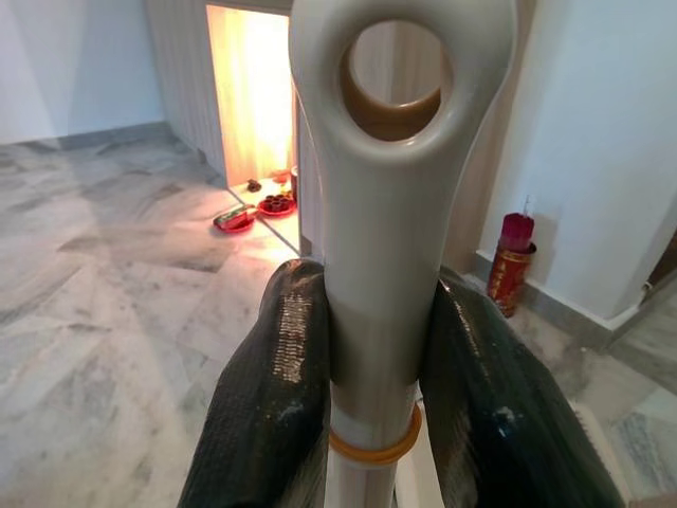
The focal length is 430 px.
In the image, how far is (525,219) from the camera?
1124 mm

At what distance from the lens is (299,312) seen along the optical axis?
2.78 inches

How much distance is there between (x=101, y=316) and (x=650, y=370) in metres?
1.491

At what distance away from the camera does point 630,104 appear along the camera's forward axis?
0.923 m

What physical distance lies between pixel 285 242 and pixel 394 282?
1.512 meters

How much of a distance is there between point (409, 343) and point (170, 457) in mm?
978

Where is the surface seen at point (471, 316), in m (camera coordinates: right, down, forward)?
(0.021, 0.011, 0.072)

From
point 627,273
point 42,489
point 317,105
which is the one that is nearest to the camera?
point 317,105

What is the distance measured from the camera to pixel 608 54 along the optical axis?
929 mm

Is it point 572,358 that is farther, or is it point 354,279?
point 572,358

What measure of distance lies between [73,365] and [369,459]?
1.207m

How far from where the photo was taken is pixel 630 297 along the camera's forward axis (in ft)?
3.693

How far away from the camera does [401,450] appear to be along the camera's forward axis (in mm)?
101

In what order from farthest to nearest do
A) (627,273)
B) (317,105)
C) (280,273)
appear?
(627,273) → (280,273) → (317,105)

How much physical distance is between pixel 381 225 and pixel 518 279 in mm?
1219

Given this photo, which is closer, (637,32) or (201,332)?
(637,32)

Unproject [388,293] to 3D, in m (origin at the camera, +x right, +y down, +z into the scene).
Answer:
(0.008, 0.007, 0.073)

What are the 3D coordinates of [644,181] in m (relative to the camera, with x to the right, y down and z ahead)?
(0.661, -0.156, 0.945)

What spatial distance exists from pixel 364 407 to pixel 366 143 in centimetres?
5.6

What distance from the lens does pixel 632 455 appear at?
0.913m

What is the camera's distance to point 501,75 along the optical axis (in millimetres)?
61

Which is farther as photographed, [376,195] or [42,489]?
[42,489]

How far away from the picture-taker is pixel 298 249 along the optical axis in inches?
59.76
